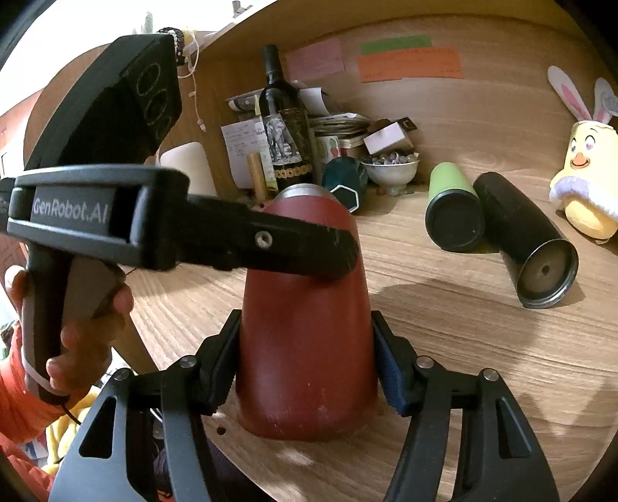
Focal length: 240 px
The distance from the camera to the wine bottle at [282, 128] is 0.34 metres.
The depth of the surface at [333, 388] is 0.07 metres.
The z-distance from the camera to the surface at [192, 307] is 0.22 metres.
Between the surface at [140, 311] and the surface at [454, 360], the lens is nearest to the surface at [454, 360].
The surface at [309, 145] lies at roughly 0.38 metres from the camera.
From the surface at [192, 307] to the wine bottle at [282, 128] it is 0.30 metres.
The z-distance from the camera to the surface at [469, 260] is 0.20 metres.
